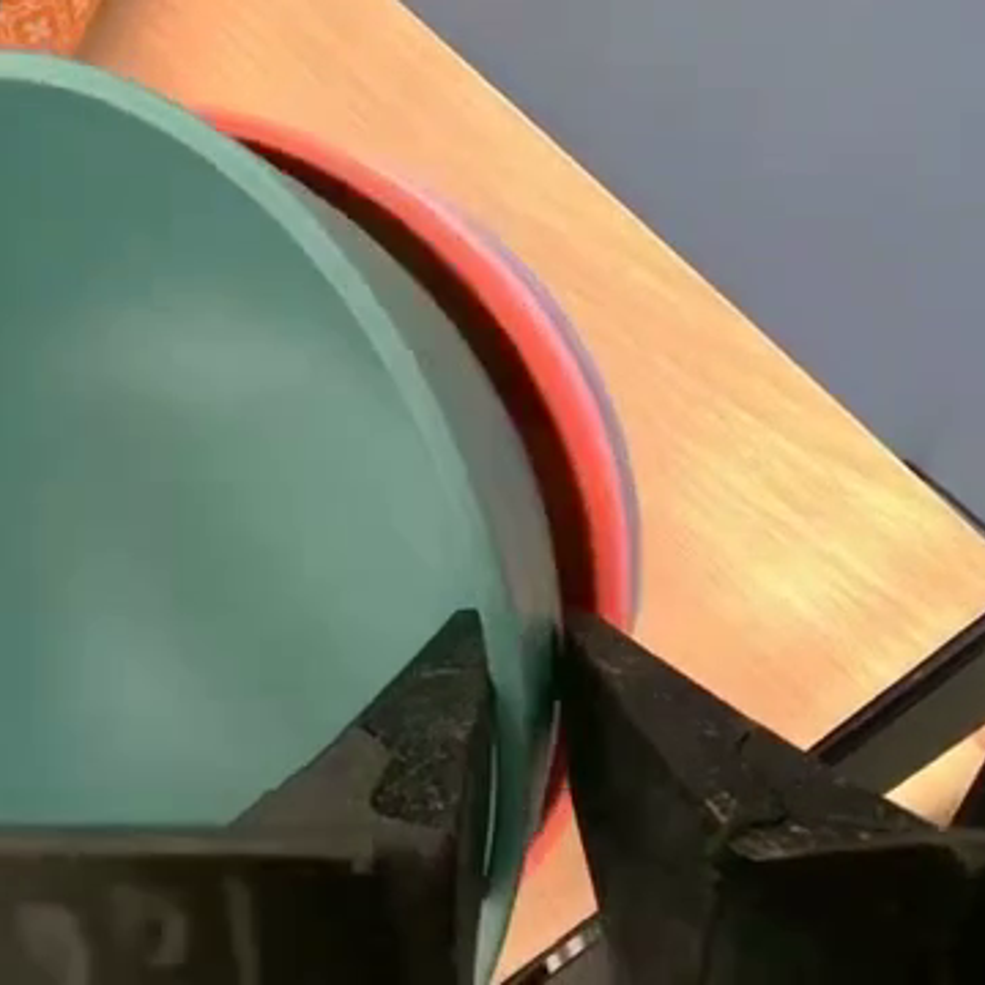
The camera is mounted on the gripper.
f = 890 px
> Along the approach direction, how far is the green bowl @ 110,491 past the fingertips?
6.8 centimetres
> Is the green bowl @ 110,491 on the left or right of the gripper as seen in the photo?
left
